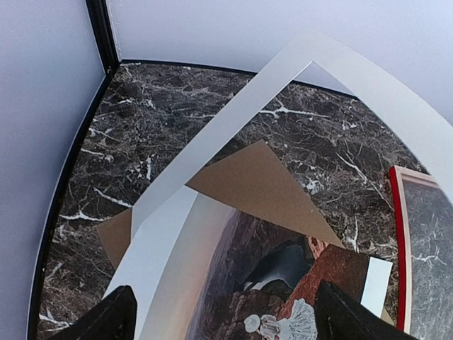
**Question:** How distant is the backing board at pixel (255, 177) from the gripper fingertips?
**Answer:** 292 mm.

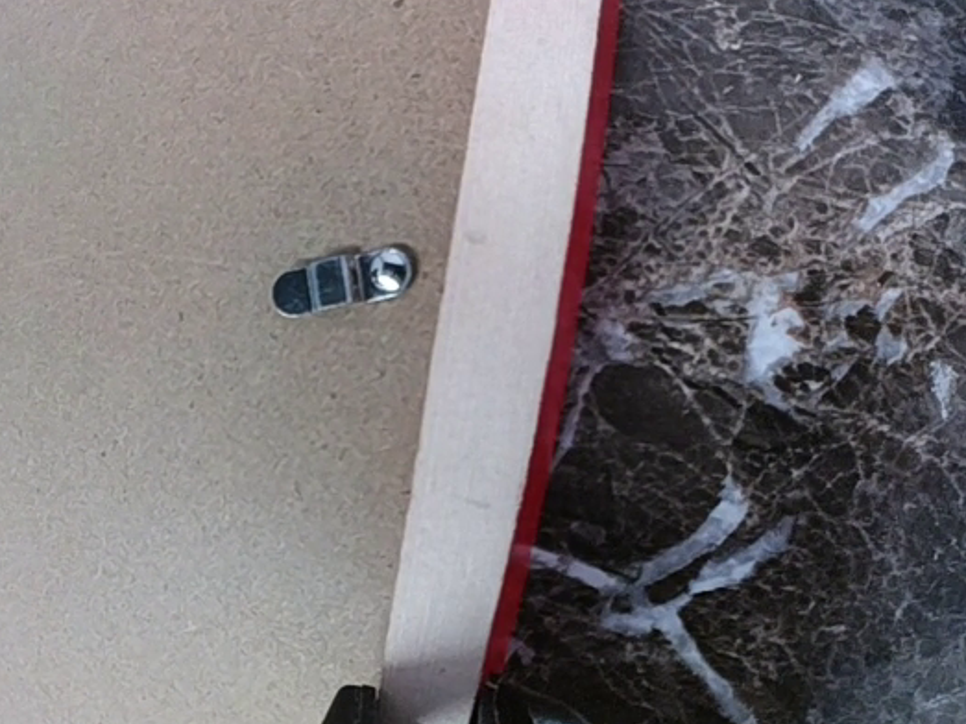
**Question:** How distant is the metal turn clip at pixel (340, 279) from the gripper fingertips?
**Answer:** 72 mm.

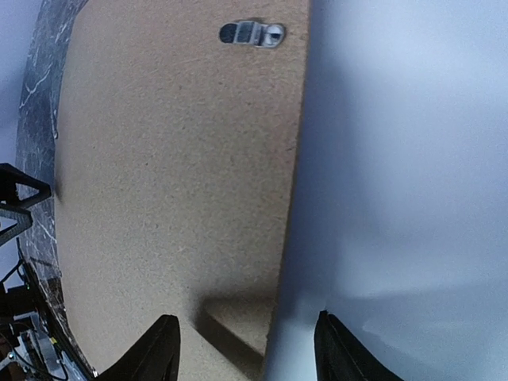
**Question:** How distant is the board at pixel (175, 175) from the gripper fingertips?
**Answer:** 71 mm.

